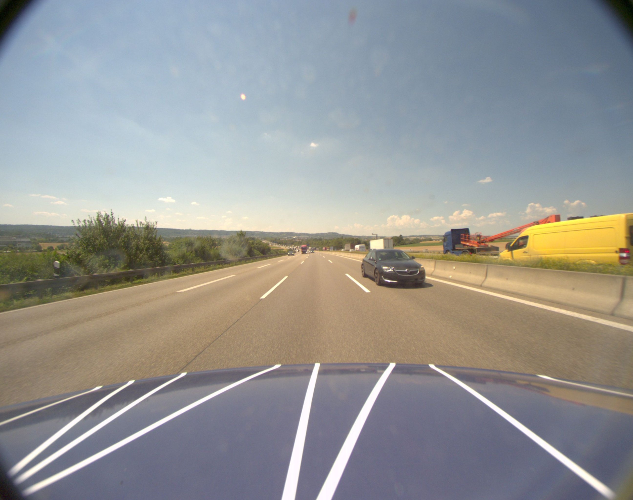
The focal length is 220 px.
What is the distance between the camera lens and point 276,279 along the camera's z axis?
12.9m

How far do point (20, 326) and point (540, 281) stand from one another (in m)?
13.5

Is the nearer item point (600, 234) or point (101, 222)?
point (600, 234)

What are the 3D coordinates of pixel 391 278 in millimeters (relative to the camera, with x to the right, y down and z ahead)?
(3851, 1376, 11649)

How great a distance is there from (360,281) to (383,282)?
1.11 m

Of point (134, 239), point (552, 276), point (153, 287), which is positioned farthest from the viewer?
point (134, 239)

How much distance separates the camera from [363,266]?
11.9m

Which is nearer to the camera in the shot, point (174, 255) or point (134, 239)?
point (134, 239)

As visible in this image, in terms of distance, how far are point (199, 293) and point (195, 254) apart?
54.1 ft

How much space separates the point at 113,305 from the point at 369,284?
31.8ft

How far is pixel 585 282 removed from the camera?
5.04 m

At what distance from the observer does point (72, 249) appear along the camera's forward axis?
14.2 metres

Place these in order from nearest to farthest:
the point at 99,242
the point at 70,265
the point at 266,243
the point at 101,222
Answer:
1. the point at 70,265
2. the point at 99,242
3. the point at 101,222
4. the point at 266,243

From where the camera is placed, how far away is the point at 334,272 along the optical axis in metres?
16.1

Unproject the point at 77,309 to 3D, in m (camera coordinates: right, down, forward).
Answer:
(-7.80, 1.84, 7.21)

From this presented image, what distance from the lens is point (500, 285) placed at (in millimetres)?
7265

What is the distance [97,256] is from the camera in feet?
49.6

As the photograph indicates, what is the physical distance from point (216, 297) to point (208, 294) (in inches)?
48.2

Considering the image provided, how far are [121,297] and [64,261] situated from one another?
6.98 metres

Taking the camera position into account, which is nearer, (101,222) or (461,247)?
(101,222)

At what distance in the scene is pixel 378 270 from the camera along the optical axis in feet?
37.7

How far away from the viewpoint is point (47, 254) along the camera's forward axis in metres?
11.9

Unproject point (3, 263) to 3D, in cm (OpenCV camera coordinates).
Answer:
(-1406, 50, 995)
